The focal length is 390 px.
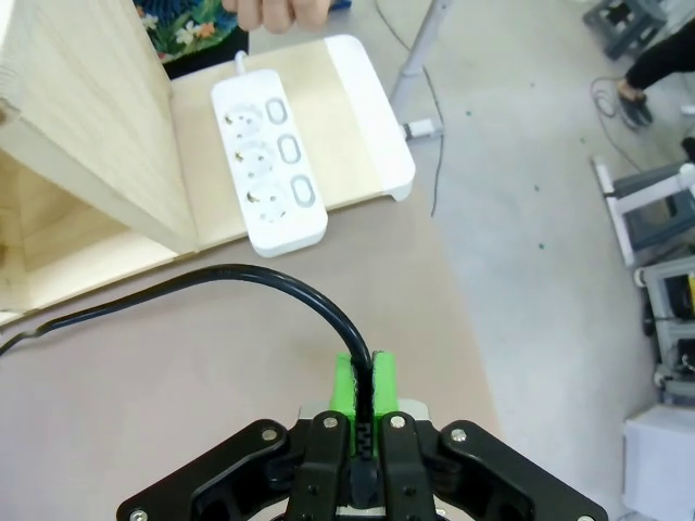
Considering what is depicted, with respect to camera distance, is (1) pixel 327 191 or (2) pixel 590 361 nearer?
(1) pixel 327 191

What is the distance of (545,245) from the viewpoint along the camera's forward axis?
145.6 centimetres

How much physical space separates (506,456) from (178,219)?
287 millimetres

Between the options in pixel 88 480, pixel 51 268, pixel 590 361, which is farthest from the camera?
pixel 590 361

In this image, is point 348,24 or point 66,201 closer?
point 66,201

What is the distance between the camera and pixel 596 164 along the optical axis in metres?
1.534

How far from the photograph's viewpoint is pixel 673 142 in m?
1.704

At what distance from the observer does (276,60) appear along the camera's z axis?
0.396m

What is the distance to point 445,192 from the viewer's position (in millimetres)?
1432

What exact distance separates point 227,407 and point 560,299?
143.6cm

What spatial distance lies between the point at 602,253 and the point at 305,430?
5.886 ft

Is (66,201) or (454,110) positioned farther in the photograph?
(454,110)

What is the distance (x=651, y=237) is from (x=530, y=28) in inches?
47.92

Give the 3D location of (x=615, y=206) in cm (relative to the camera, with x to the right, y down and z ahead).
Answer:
(121.4, -28.4, 149.2)

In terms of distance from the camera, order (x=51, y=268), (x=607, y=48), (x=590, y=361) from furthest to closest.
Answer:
1. (x=607, y=48)
2. (x=590, y=361)
3. (x=51, y=268)

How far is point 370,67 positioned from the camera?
15.93 inches

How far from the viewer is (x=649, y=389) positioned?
1.440 meters

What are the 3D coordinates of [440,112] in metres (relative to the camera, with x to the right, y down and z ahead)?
(0.373, -0.635, 1.482)

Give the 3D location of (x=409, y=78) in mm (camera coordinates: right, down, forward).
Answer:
(172, -531, 1003)

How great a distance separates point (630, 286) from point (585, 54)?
4.237 ft

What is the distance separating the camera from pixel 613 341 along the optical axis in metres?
1.441

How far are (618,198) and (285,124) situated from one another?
5.722 feet

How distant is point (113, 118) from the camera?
0.604 ft
